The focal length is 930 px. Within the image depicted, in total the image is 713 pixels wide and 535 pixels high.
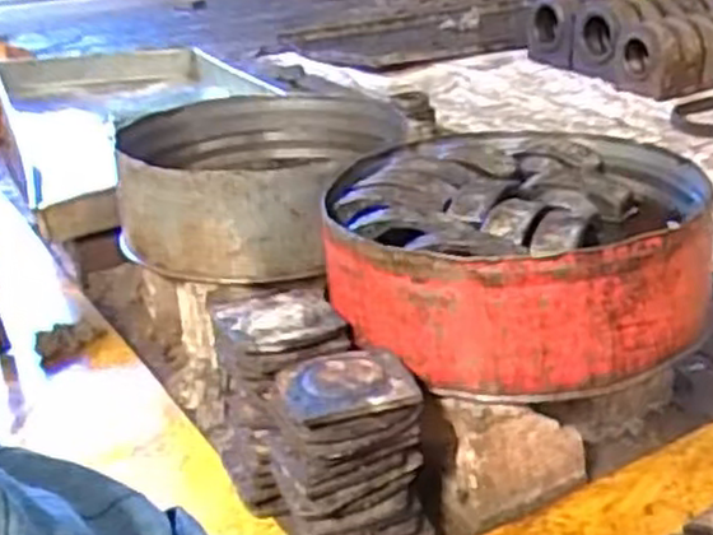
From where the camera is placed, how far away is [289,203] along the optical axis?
5.263 ft

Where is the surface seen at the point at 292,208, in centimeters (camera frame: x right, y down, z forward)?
(-11.1, -10.3, 160.7)

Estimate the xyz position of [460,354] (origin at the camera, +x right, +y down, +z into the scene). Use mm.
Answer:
(140, 117, 1255)

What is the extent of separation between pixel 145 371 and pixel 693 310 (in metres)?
1.048

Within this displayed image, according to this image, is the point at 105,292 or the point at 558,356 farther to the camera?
the point at 105,292

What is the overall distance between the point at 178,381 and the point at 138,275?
1.377 feet

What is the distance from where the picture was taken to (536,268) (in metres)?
1.178

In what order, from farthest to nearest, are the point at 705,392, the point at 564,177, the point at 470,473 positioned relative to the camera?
the point at 705,392 → the point at 564,177 → the point at 470,473

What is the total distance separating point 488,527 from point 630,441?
34.6 cm

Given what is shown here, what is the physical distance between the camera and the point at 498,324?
120.7cm

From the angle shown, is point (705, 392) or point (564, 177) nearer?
point (564, 177)

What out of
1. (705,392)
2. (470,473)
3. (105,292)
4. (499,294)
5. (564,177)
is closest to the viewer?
(499,294)

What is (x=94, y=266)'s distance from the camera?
2145 millimetres

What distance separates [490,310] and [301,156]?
106.4 centimetres

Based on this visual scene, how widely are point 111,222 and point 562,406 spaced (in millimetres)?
1093

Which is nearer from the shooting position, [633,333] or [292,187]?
[633,333]

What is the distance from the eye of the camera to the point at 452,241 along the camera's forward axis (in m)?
1.256

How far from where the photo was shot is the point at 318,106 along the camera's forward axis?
215.1 centimetres

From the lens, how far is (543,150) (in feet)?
5.363

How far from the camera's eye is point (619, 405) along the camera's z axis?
153.6 centimetres

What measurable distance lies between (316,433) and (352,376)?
10.9cm

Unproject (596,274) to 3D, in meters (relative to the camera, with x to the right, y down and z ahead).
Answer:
(0.309, 0.009, 1.188)

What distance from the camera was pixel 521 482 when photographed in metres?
1.361
